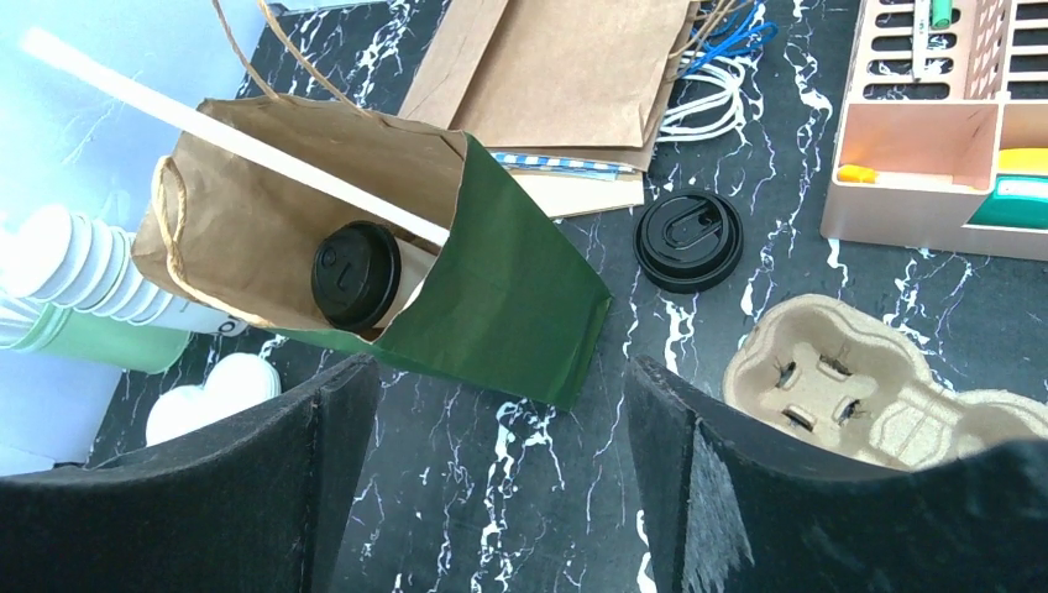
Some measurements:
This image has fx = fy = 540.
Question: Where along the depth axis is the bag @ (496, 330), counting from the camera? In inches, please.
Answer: 12.4 inches

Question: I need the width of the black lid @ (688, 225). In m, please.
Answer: 0.087 metres

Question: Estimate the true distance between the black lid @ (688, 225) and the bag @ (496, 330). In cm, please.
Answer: 21.4 centimetres

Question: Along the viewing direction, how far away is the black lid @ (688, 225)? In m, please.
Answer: 0.441 metres

